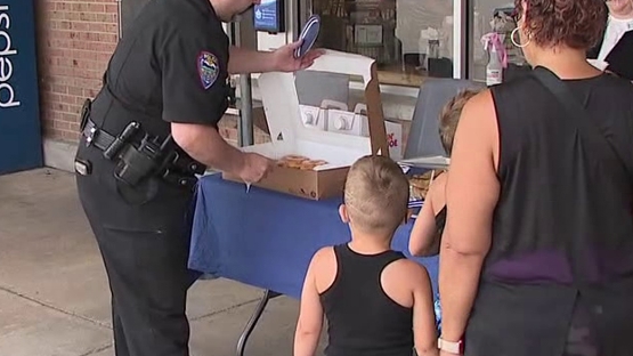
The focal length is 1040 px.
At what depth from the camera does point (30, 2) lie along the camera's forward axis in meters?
8.26

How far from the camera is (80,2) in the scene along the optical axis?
7988 mm

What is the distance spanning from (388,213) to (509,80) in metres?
0.49

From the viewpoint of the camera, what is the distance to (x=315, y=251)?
3.40m

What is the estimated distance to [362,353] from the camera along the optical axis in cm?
254

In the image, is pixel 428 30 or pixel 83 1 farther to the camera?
pixel 83 1

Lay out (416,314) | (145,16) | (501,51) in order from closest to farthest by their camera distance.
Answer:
(416,314), (145,16), (501,51)

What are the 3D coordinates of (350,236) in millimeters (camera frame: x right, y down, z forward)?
(108, 183, 3241)

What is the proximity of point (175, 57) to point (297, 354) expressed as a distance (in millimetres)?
1052

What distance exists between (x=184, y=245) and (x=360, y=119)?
0.81m

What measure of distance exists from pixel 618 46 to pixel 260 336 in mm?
2098

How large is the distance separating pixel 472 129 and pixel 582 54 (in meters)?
0.28

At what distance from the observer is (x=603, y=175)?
206cm

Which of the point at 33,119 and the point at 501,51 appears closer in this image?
the point at 501,51

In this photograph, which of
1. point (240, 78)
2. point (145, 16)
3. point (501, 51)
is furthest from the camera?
point (240, 78)

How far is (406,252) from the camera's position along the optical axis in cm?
302

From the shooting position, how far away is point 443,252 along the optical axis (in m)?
2.25

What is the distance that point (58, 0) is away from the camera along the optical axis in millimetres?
8194

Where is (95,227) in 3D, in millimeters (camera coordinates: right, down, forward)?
(-738, 166, 3590)

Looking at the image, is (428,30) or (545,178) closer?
(545,178)

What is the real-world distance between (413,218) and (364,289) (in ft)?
2.21

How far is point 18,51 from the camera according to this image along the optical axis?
27.0ft

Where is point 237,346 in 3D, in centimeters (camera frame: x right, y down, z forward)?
(-32, 70, 441)
